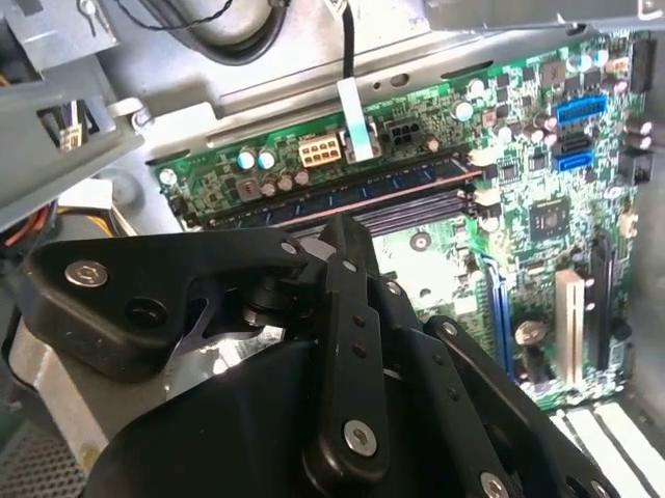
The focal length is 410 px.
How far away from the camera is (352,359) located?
7.8 centimetres

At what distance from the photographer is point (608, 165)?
0.214 metres

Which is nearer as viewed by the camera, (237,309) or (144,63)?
(237,309)

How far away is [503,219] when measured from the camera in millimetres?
227

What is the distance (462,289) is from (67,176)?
0.207m

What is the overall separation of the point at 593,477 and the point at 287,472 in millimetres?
62

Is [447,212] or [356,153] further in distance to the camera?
[447,212]

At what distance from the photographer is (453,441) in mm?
69

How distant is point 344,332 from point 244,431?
0.029 m

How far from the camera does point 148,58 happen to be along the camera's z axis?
0.642 ft

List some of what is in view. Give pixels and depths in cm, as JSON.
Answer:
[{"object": "ram", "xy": [352, 194], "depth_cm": 19.1}]

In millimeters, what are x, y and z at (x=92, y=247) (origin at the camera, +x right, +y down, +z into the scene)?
(-45, 0, 76)

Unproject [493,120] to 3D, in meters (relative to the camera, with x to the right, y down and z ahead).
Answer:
(0.078, -0.062, 0.199)

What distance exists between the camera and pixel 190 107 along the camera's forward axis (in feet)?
0.649

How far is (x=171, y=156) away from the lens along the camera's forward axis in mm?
210

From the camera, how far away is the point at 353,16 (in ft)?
0.631

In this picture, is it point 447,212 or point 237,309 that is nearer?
point 237,309

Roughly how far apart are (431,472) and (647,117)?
0.214 meters
